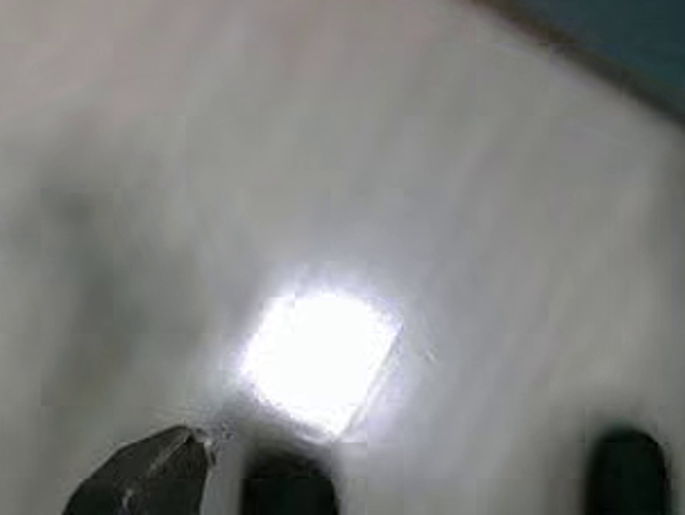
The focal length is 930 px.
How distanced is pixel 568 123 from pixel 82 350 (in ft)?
1.197

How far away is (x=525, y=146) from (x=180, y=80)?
0.784 ft

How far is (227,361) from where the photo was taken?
619 millimetres

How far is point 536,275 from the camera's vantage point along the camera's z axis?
64.6 centimetres

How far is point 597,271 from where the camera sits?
25.66 inches

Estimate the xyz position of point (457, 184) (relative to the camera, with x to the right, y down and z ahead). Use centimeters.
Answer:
(8.0, -5.0, 64.1)

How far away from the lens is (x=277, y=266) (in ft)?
2.050

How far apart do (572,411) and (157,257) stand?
1.007 ft

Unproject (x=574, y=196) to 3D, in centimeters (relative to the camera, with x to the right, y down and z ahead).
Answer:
(16.6, -4.4, 65.1)

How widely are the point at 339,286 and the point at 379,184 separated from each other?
7.5 centimetres

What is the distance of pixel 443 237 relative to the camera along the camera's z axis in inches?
25.15

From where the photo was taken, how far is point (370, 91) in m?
0.635

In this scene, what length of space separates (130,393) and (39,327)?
0.231 ft

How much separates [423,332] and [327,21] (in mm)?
221

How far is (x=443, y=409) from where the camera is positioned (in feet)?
2.086

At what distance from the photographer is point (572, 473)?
2.118ft

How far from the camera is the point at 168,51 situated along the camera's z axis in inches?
24.38

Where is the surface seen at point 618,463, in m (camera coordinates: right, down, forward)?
(0.191, 0.143, 0.623)
